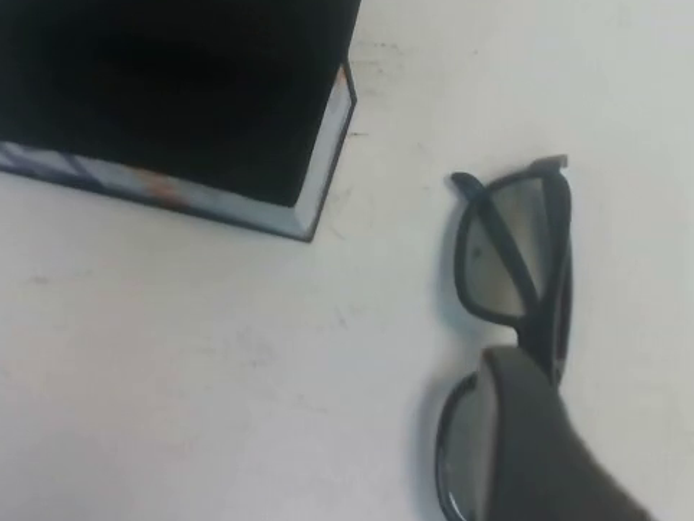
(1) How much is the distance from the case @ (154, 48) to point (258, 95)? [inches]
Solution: 1.9 inches
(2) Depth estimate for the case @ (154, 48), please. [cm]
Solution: 34.1 centimetres
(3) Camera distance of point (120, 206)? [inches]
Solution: 14.8 inches
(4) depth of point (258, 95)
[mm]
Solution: 331 millimetres
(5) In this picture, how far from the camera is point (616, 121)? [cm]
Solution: 35.3 centimetres
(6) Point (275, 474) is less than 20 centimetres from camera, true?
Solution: no
